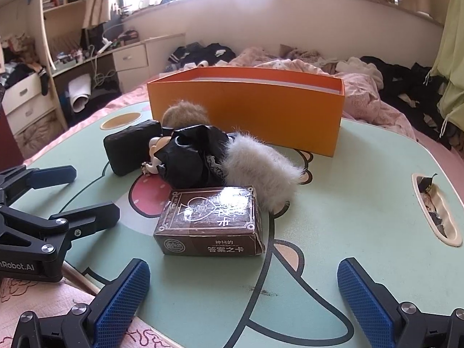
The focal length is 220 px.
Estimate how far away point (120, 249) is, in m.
0.126
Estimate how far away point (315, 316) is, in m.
0.096
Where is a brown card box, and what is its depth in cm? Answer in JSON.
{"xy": [209, 220], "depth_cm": 11.8}
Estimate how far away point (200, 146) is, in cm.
14.7
